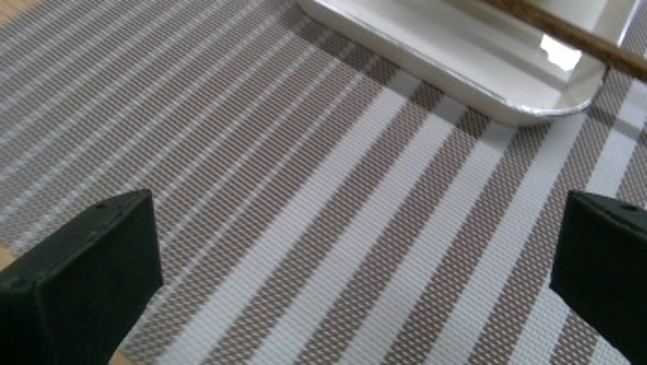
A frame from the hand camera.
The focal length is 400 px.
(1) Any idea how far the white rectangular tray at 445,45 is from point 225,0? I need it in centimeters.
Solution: 10.7 centimeters
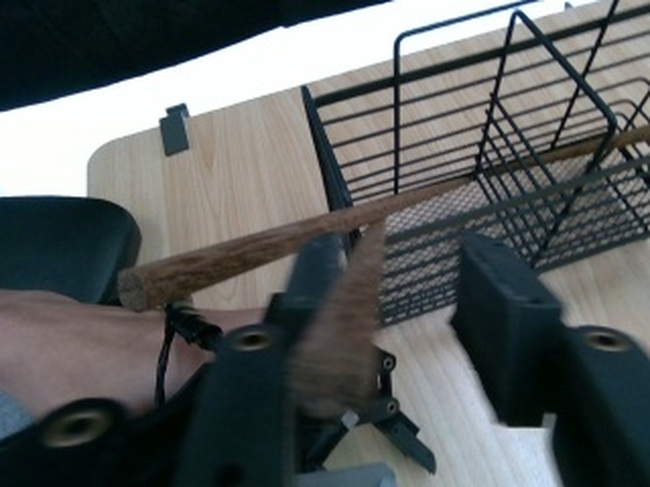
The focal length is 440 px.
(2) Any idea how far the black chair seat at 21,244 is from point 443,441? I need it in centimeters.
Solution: 30.1 centimeters
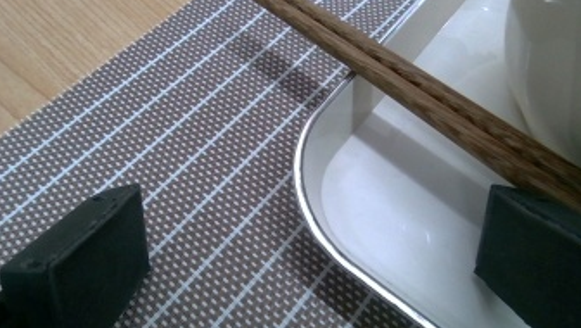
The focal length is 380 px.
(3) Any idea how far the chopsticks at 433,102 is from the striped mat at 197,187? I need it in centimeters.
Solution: 6.7 centimeters
